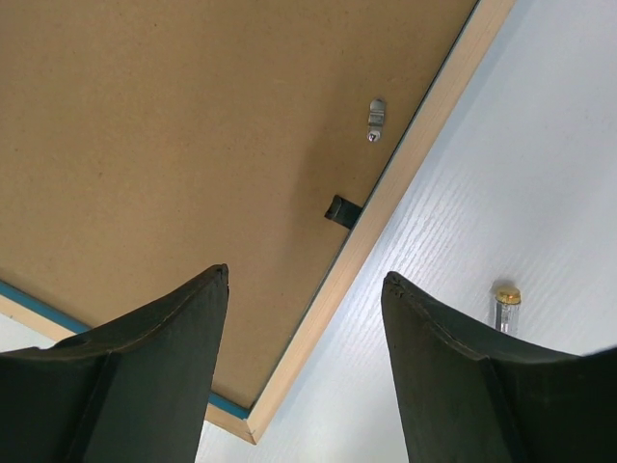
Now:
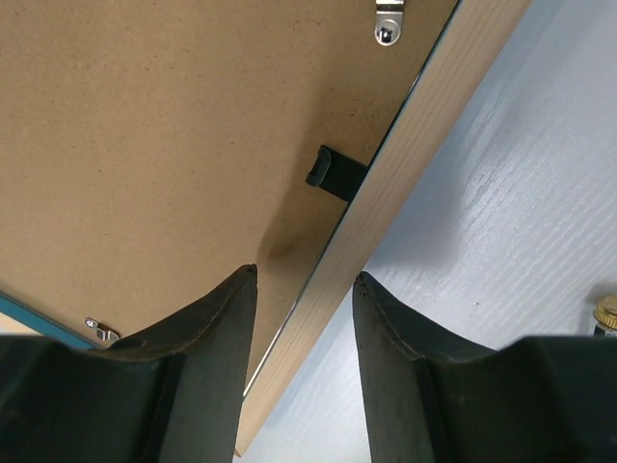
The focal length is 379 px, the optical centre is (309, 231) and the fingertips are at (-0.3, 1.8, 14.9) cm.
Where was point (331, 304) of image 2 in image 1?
[337, 297]
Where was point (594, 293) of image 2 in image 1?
[494, 286]
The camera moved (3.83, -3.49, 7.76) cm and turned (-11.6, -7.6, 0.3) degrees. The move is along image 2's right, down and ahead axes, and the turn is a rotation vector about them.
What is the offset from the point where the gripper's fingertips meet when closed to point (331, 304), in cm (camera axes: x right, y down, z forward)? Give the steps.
Same point in image 1: (337, 297)
Lens distortion: small
Without the rotation = (337, 297) rotated by (11.6, 7.6, -0.3) degrees = (388, 220)
Parallax in y = 220 - 304 = -84 px
Pixels from centre = 220 - 231 = -11 px
Depth = (focal length * move down - pixels from centre * move ahead) / parallax = (379 * (-3.49) - (-11) * 7.76) / (-84) = (-1322.71 - (-85.36)) / (-84) = -1237.35 / (-84) = 14.7 cm
Right of the camera = (x - centre x) * depth / focal length = (331 - 309) * 14.7 / 379 = 0.9 cm
Down from the camera = (y - centre y) * depth / focal length = (304 - 231) * 14.7 / 379 = 2.8 cm
From the fingertips = (right, down, depth) - fingertips = (0.9, 2.8, 14.7) - (-0.3, 1.8, 14.9) = (1.2, 1.0, -0.2) cm
Would closing now pinch that exact spot? yes
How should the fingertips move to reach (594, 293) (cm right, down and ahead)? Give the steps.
Same point in image 1: (494, 286)
Lens distortion: small
Without the rotation = (494, 286) rotated by (11.6, 7.6, -0.3) degrees = (559, 209)
Parallax in y = 209 - 293 = -84 px
Pixels from centre = 209 - 231 = -22 px
Depth = (focal length * move down - pixels from centre * move ahead) / parallax = (379 * (-3.49) - (-22) * 7.76) / (-84) = (-1322.71 - (-170.72)) / (-84) = -1151.99 / (-84) = 13.7 cm
Right of the camera = (x - centre x) * depth / focal length = (594 - 309) * 13.7 / 379 = 10.3 cm
Down from the camera = (y - centre y) * depth / focal length = (293 - 231) * 13.7 / 379 = 2.2 cm
From the fingertips = (right, down, depth) - fingertips = (10.3, 2.2, 13.7) - (-0.3, 1.8, 14.9) = (10.6, 0.4, -1.2) cm
Would closing now pinch that exact spot? no
